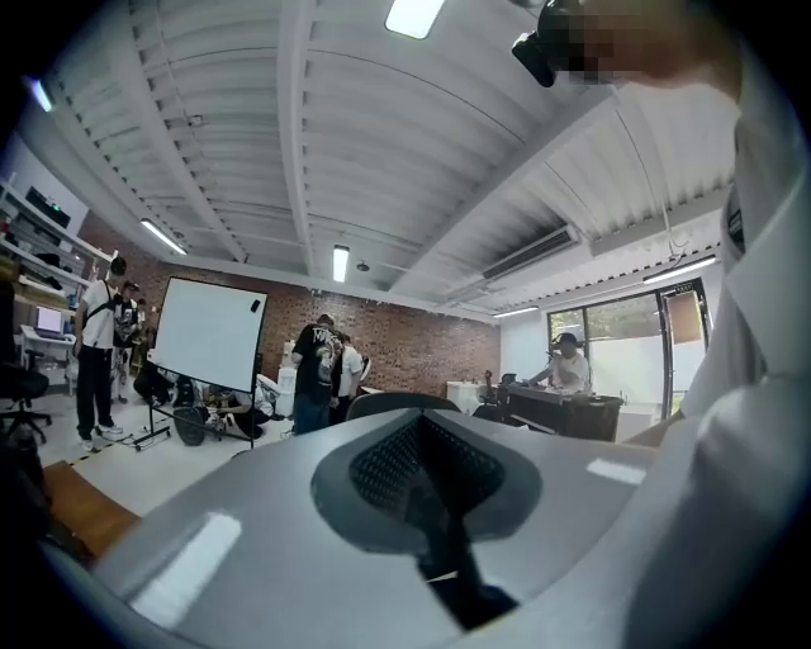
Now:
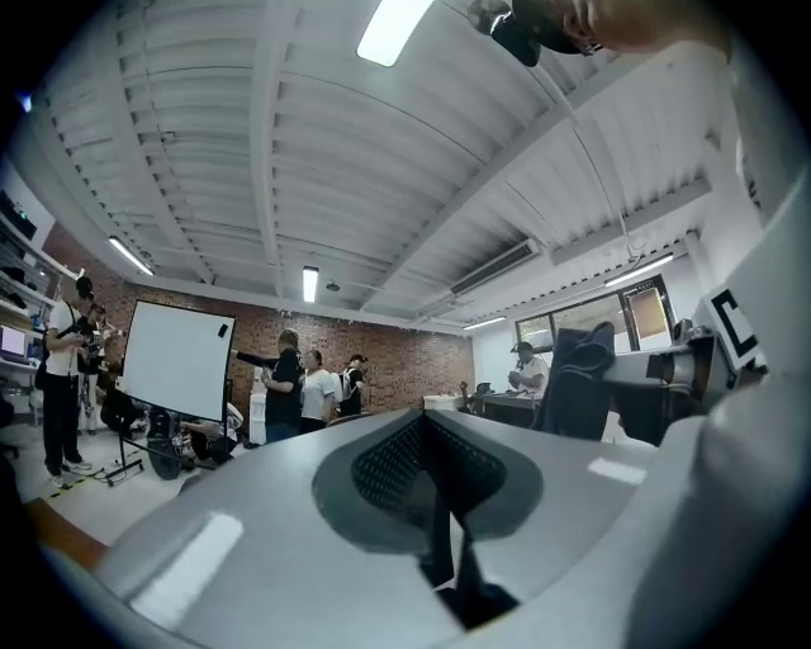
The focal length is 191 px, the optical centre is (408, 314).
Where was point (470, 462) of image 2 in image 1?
on the gripper
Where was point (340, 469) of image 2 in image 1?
on the gripper
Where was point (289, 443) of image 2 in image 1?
on the gripper
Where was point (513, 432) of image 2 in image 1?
on the gripper
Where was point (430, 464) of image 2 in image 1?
on the gripper
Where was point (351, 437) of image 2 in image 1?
on the gripper
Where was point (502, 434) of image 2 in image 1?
on the gripper
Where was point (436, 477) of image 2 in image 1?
on the gripper
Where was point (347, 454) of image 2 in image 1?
on the gripper
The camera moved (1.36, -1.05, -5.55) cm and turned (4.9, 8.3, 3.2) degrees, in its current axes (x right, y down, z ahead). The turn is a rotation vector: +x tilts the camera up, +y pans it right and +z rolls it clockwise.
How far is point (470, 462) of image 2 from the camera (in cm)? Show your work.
Same point in image 1: it moves with the camera, so can't triangulate
Estimated depth: about 6.7 cm
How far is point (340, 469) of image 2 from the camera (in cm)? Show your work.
Same point in image 1: it moves with the camera, so can't triangulate
Estimated depth: about 5.2 cm
